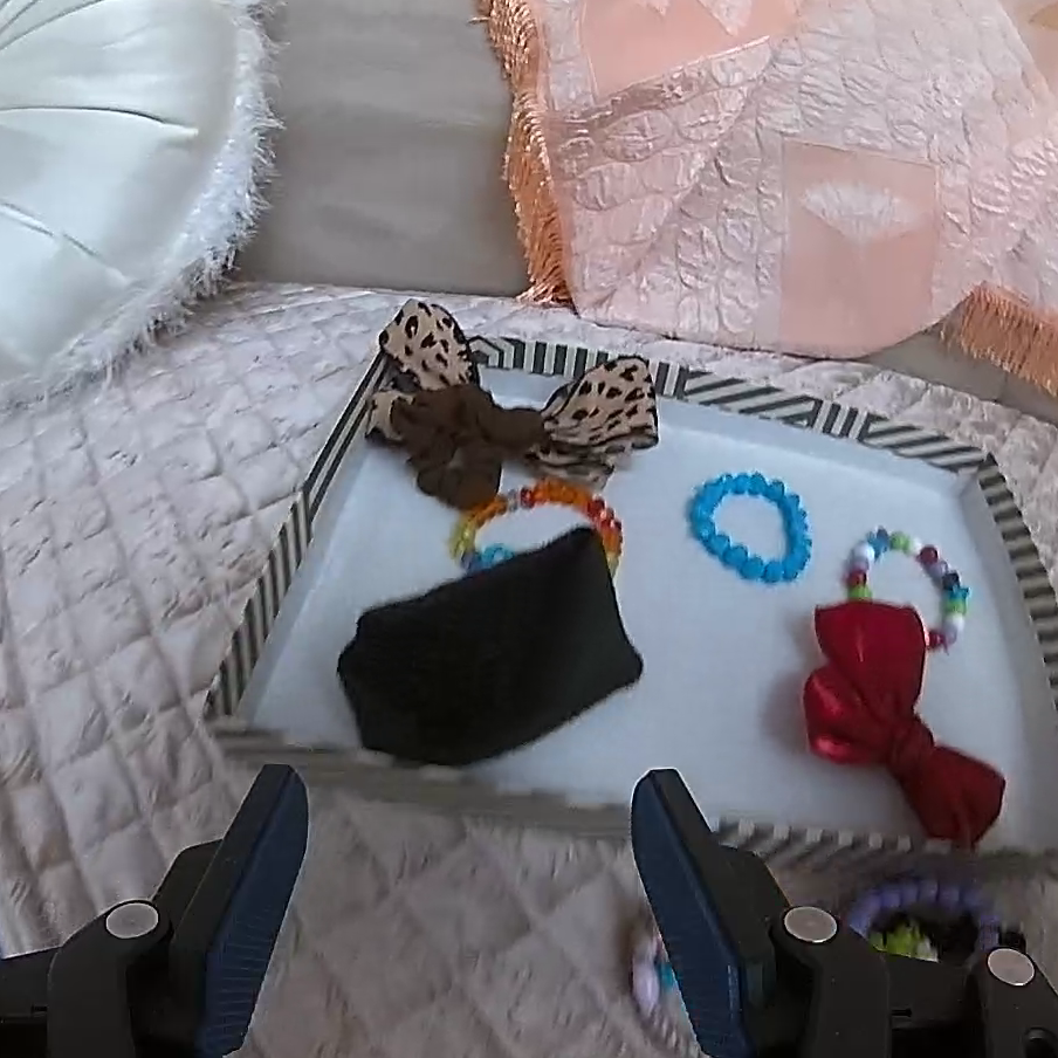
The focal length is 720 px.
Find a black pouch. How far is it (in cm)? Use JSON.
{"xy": [494, 668], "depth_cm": 22.7}
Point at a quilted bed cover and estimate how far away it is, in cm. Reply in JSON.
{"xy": [32, 598], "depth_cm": 27.9}
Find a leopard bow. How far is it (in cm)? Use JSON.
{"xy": [512, 423], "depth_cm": 29.2}
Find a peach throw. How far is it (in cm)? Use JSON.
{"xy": [886, 107], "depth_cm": 29.8}
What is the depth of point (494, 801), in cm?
20.9
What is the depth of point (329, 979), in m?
0.194
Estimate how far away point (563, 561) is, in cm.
23.7
